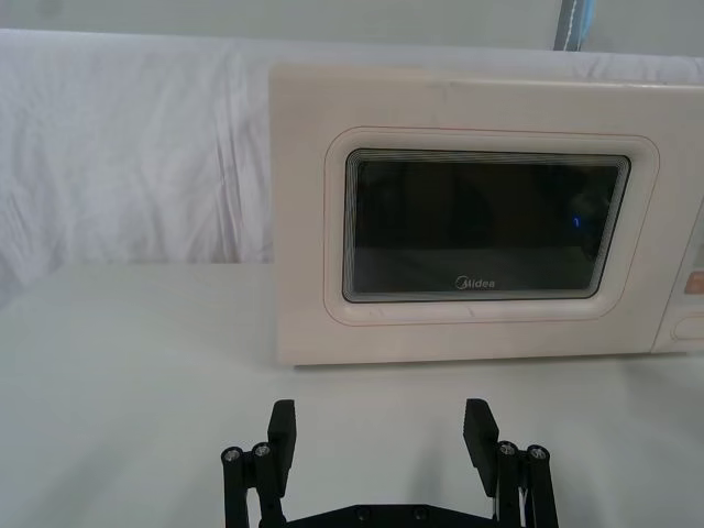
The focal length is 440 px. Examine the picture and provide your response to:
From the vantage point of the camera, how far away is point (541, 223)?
0.357 meters

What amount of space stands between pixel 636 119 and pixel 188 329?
45.3 cm

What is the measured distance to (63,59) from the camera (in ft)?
1.891

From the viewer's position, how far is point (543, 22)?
854 mm

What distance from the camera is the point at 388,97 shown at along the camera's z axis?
0.979ft

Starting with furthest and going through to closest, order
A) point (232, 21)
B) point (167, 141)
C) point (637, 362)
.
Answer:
point (232, 21) > point (167, 141) > point (637, 362)

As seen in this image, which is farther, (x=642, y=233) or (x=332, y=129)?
(x=642, y=233)

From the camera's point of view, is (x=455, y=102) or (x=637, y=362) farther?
(x=637, y=362)

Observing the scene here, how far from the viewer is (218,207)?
2.182 feet

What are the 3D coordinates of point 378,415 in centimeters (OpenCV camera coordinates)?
(1.9, 12.1, 34.9)

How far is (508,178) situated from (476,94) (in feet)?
0.233

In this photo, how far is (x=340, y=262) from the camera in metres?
0.343

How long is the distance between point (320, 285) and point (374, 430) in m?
0.119

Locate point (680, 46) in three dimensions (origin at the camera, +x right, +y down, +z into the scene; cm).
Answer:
(66.9, -45.0, 89.2)

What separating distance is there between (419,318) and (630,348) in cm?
21.4

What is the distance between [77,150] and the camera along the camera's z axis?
0.615 meters

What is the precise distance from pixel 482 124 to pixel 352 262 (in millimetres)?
140

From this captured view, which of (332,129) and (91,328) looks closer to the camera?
(332,129)

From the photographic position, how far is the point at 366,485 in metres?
0.289

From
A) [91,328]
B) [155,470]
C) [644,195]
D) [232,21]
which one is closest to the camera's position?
[155,470]

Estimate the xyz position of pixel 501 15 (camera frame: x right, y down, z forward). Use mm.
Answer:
(285, -488, 845)

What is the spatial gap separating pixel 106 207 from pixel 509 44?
79.7 centimetres

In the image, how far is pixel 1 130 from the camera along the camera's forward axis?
596 millimetres
